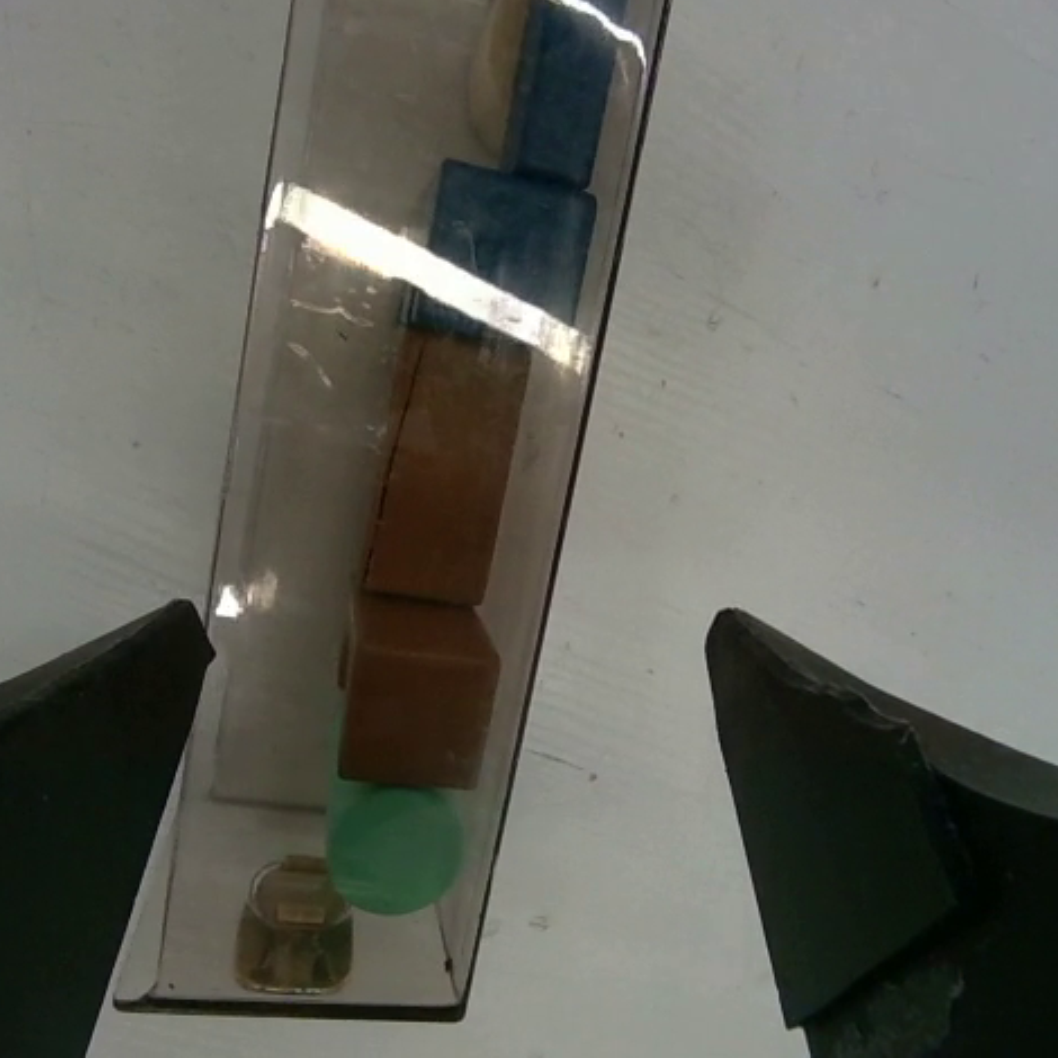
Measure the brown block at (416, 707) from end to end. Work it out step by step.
Real size ≈ 3.9 cm
Opposite edges: (406, 784), (430, 603)
Apparent size = sqrt((430 - 406)^2 + (784 - 603)^2) = 183 px
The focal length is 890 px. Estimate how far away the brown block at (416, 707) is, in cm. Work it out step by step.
Depth = focal length * real size / apparent size = 890 * 3.9 / 183 = 19.0 cm
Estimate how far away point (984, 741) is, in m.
0.091
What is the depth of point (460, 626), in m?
0.190
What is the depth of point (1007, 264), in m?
0.244
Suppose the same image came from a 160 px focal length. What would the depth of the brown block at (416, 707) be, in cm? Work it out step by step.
Depth = focal length * real size / apparent size = 160 * 3.9 / 183 = 3.4 cm
